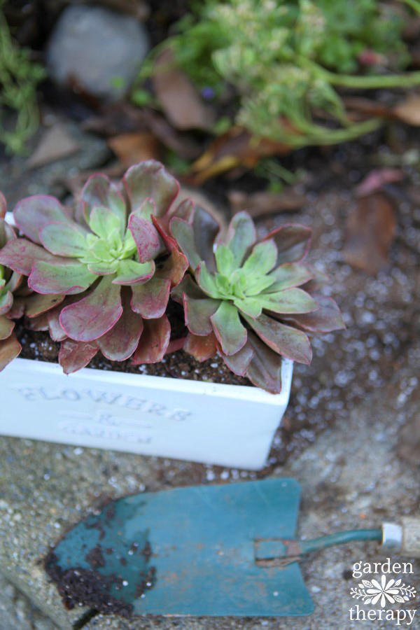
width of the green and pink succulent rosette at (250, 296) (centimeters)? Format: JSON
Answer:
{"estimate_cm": 11.4}
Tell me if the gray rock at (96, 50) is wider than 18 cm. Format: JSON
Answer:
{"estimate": false}
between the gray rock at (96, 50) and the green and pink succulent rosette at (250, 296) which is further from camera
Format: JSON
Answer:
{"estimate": "gray rock"}
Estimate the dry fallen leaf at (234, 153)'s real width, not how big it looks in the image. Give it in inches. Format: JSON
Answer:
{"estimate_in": 1.2}
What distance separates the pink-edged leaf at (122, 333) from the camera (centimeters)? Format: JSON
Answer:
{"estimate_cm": 53.8}
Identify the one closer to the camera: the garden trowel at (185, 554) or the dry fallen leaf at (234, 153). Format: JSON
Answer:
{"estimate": "garden trowel"}
